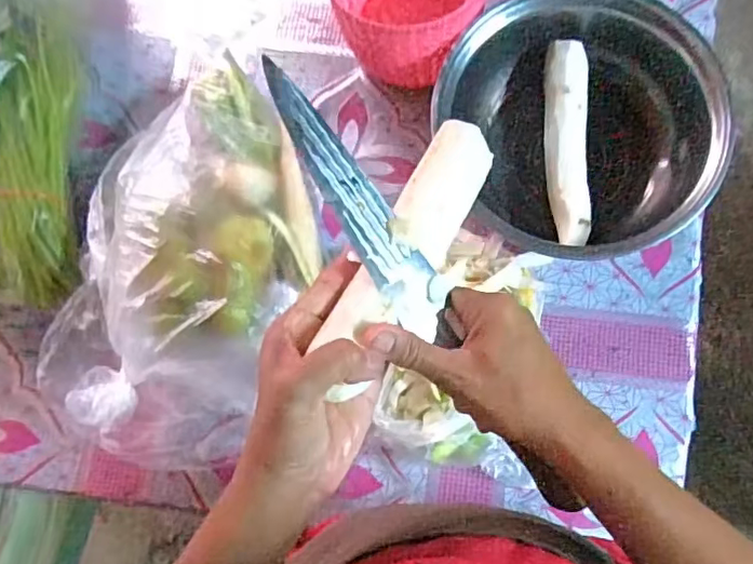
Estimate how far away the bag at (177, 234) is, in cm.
58.9
